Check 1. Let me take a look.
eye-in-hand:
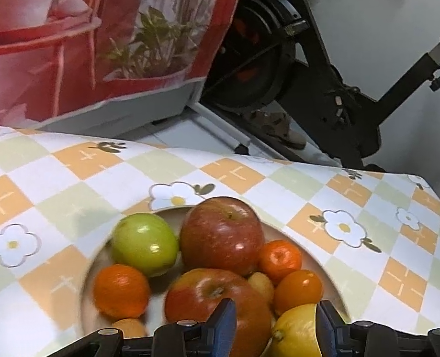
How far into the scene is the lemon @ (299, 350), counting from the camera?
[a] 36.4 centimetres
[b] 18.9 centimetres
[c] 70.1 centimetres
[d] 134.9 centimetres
[b] 18.9 centimetres
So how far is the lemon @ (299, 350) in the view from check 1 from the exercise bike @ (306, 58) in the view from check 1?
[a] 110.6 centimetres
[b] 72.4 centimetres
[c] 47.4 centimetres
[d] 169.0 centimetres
[a] 110.6 centimetres
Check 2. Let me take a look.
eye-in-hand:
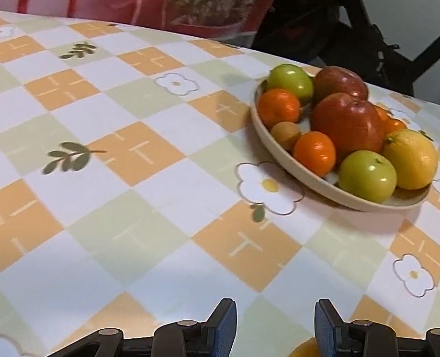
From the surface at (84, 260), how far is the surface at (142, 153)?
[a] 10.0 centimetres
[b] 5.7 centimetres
[a] 10.0 centimetres
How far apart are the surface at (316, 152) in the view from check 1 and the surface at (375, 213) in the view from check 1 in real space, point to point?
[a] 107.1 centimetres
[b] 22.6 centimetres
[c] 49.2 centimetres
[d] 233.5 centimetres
[a] 107.1 centimetres
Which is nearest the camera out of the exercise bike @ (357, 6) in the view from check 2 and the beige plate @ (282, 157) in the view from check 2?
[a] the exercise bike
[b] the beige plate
[b] the beige plate
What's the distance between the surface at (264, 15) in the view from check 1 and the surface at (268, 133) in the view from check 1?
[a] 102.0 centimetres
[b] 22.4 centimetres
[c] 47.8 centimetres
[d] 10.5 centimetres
[c] 47.8 centimetres
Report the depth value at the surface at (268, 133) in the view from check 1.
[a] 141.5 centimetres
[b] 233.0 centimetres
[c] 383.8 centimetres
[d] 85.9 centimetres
[a] 141.5 centimetres
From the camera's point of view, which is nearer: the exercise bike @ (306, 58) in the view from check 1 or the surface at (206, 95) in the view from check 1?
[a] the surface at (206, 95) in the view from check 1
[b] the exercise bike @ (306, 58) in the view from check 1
[b] the exercise bike @ (306, 58) in the view from check 1
